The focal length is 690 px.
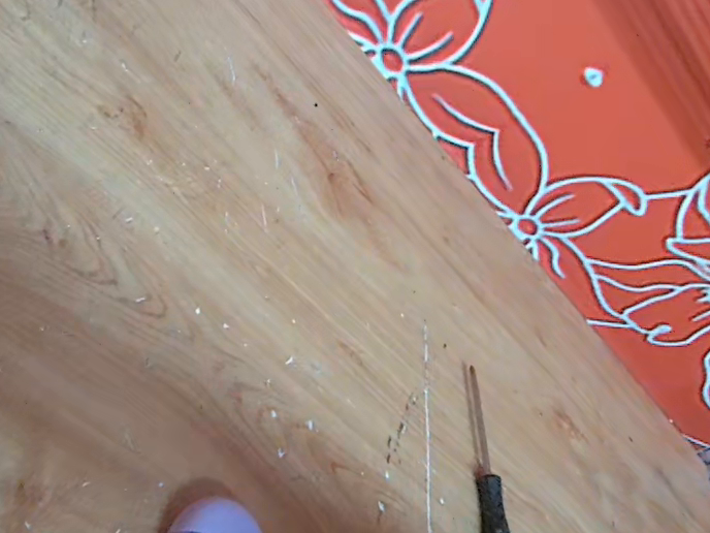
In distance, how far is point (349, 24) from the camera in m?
0.601

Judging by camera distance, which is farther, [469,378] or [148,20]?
[469,378]

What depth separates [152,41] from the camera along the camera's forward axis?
37.9cm

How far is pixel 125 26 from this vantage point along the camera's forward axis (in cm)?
36.6

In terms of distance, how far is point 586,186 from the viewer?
697mm

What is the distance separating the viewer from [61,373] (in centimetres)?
27.6

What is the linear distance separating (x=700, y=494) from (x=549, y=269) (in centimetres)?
31.8

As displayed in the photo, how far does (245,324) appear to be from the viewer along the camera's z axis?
14.39 inches

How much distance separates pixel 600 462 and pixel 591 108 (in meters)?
0.300

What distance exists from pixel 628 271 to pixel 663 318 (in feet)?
0.274

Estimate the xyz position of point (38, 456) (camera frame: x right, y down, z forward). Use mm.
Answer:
(-119, 65, 259)

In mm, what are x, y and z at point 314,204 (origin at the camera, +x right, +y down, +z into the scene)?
(-28, -40, 453)

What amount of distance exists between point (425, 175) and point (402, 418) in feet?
0.716

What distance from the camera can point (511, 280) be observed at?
2.152ft

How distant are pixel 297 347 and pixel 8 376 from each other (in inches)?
6.57

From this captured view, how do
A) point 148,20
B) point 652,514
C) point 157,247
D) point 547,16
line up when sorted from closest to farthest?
point 157,247 → point 148,20 → point 547,16 → point 652,514

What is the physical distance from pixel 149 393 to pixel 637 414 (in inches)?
25.08

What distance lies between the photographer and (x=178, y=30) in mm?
399

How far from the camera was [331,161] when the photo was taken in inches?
19.15

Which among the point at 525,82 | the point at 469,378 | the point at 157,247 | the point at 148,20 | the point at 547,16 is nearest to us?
the point at 157,247

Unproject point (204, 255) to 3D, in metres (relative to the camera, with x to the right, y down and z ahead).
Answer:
(-0.079, -0.007, 0.359)

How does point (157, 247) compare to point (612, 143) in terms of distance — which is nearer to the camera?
point (157, 247)

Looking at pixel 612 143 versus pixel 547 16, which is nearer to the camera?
pixel 547 16
